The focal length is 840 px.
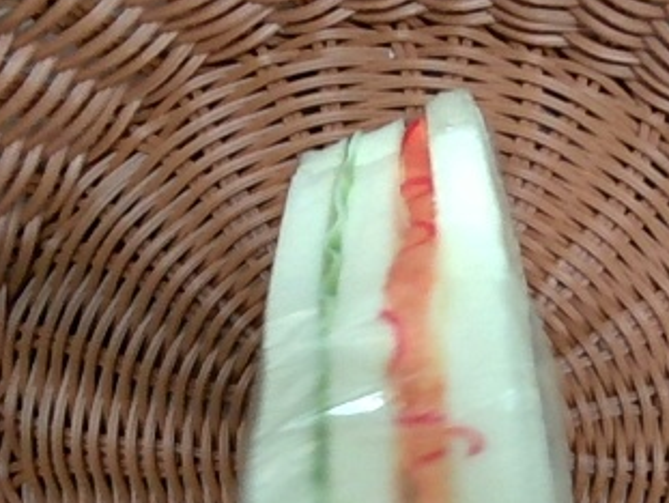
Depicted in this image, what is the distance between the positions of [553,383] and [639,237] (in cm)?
4.4

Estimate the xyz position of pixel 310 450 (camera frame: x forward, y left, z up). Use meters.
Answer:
(0.161, 0.004, -0.039)

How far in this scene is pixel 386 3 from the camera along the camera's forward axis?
20.8cm

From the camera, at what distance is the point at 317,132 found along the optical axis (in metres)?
0.22

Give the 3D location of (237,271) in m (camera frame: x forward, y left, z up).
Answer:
(0.223, 0.024, -0.006)

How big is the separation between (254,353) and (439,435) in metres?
0.08

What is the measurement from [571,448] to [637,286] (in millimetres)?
46

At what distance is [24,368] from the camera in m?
0.23

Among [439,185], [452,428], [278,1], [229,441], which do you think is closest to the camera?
[452,428]

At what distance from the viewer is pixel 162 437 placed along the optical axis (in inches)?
8.94

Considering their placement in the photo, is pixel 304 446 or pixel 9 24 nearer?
pixel 304 446

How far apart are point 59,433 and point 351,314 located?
10.2 cm

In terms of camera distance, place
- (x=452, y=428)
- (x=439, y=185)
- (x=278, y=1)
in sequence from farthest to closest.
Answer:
(x=278, y=1), (x=439, y=185), (x=452, y=428)

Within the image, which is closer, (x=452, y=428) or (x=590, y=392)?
(x=452, y=428)

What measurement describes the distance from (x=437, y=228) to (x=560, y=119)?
2.23 inches

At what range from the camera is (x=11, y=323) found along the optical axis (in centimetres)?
23.2

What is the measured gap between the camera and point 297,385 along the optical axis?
16.9 centimetres

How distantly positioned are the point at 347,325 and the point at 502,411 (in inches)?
1.43

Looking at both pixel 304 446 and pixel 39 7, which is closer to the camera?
pixel 304 446

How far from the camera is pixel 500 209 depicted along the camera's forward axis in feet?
0.59

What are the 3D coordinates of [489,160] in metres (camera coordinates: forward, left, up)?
(0.188, -0.035, 0.021)

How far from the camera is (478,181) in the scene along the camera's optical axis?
7.18 inches

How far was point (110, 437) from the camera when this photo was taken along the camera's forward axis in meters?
0.23
